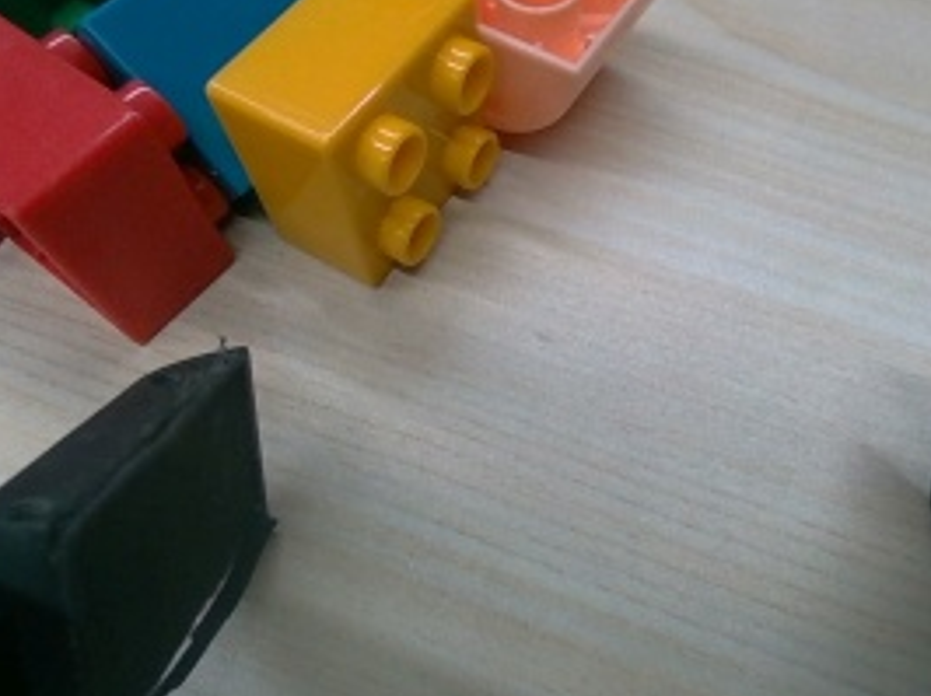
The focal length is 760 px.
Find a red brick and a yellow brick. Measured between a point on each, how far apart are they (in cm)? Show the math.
Red brick: at (50, 159), depth ≈ 8.7 cm
Yellow brick: at (355, 110), depth ≈ 8.9 cm
Offset across the image ≈ 3.5 cm
Depth offset = 8.9 − 8.7 = 0.2 cm
Distance = √(offset across the image² + depth offset²) = √(3.5² + 0.2²) = 3.5 cm
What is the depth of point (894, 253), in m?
0.12
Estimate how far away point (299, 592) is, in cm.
9.5
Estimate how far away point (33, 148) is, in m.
0.09
